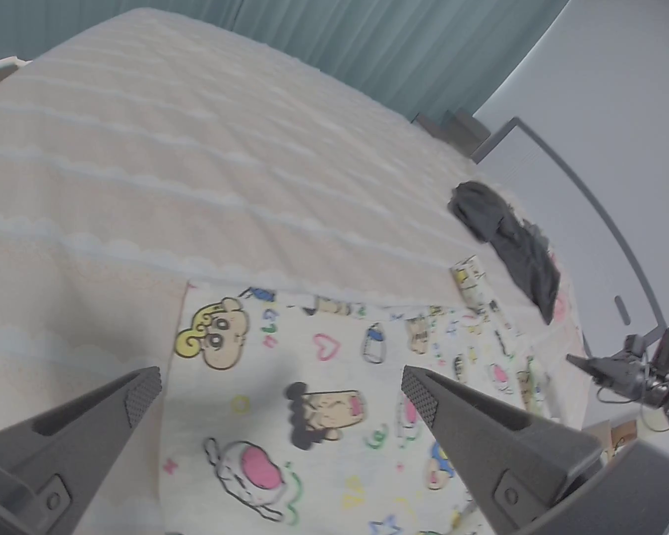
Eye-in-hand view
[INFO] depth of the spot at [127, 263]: 13.7 centimeters
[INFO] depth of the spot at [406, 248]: 37.1 centimeters
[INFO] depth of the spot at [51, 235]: 10.7 centimeters
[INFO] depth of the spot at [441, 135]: 162.4 centimeters
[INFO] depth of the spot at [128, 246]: 14.2 centimeters
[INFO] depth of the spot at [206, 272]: 17.0 centimeters
